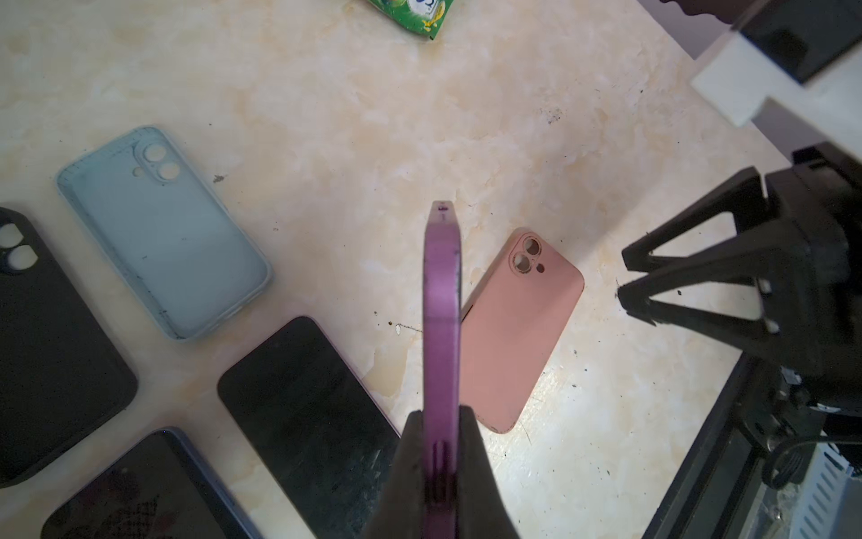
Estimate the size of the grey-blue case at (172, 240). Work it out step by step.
Real size ≈ 15.7 cm
Edges: (103, 146), (229, 316)
Size in pixels = √((229 - 103)² + (316 - 146)²) = 212 px
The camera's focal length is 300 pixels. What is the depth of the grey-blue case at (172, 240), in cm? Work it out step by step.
Depth = focal length · real size / size in pixels = 300 · 15.7 / 212 = 22.2 cm
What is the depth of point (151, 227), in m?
0.218
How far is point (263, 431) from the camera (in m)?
0.193
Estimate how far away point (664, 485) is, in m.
0.244
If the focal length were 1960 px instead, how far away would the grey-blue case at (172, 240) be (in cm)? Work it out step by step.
Depth = focal length · real size / size in pixels = 1960 · 15.7 / 212 = 145.2 cm
